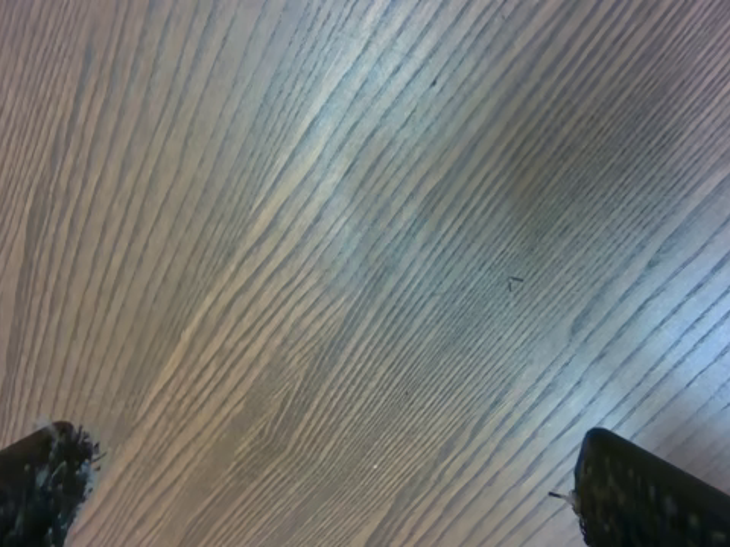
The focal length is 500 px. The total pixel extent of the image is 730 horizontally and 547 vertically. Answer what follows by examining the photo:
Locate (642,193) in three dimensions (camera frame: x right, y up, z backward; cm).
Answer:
(12.5, 3.6, -22.8)

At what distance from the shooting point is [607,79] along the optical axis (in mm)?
216

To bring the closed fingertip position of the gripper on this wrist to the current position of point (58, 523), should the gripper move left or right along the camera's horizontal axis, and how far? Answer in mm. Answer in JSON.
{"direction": "left", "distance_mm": 46}

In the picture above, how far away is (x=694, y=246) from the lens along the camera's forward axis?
23.1 centimetres

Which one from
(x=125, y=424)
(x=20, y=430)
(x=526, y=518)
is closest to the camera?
(x=526, y=518)

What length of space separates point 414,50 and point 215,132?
109 millimetres

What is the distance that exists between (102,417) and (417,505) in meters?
0.22

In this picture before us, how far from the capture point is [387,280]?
26.3 centimetres

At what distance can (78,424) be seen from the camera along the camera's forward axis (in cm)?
34.0

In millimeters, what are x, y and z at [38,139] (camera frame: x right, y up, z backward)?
(-189, 78, -274)

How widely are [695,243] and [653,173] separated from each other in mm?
39

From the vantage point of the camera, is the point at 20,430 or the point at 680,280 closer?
the point at 680,280

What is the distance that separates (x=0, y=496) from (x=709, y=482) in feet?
1.03

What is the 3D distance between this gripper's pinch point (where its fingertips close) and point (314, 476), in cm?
24.1

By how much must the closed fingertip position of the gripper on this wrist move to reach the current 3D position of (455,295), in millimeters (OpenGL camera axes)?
(52, 23, -164)

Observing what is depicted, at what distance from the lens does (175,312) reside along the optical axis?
294 millimetres

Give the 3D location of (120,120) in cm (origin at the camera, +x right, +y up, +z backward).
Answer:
(-13.4, 8.4, -26.2)

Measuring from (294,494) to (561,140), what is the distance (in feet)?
0.87

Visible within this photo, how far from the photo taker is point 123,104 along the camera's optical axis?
0.26 metres

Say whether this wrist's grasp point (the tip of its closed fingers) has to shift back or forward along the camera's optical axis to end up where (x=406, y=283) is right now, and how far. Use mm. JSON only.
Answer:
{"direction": "forward", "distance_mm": 167}

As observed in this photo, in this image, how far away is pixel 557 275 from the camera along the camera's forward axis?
0.808 ft

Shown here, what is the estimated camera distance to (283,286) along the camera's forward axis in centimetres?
27.5

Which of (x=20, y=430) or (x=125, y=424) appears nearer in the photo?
(x=125, y=424)

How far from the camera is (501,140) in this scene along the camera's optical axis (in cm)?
23.1

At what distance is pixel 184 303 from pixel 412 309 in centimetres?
13.6

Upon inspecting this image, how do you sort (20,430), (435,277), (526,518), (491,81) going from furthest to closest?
(20,430), (526,518), (435,277), (491,81)

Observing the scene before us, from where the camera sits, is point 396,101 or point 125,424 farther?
point 125,424
